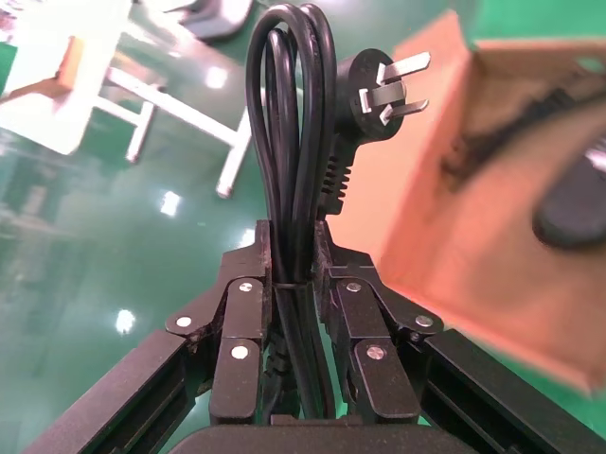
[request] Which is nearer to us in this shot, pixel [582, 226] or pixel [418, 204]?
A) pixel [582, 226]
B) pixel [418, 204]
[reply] A
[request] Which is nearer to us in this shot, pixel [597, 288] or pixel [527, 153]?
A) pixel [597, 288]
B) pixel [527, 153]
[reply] A
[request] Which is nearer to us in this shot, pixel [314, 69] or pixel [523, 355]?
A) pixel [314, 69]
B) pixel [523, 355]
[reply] A
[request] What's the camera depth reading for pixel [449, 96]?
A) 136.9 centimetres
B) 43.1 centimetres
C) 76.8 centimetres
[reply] B
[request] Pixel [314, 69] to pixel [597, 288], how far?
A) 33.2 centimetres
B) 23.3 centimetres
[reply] A
